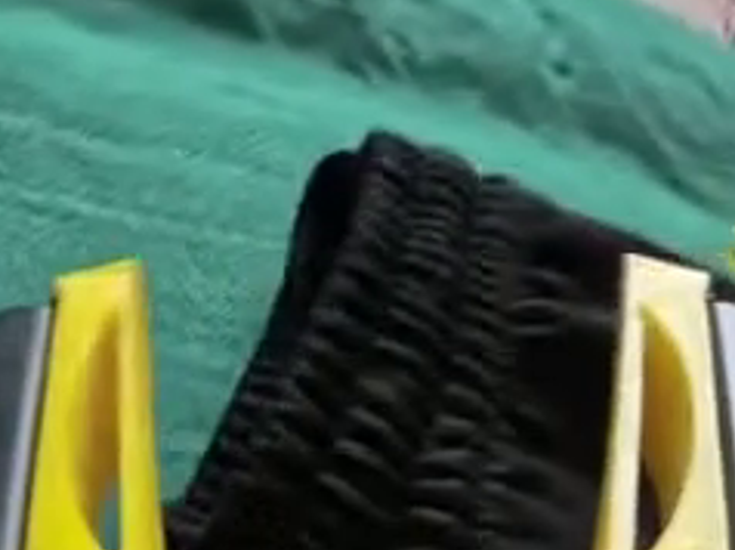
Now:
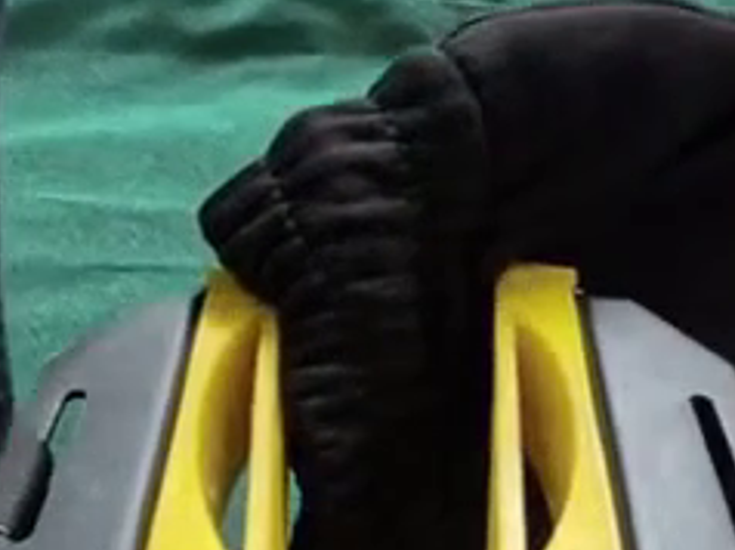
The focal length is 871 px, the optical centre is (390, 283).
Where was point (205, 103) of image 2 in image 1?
out of view
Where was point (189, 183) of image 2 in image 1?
out of view
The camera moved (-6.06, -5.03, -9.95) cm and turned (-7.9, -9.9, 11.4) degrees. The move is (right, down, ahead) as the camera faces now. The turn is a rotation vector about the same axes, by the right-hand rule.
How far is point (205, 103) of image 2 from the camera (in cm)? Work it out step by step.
Same point in image 1: out of view, so can't triangulate
Depth by eye ≈ 52.6 cm
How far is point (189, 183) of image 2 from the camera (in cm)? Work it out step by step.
Same point in image 1: out of view, so can't triangulate
Depth by eye ≈ 48.1 cm
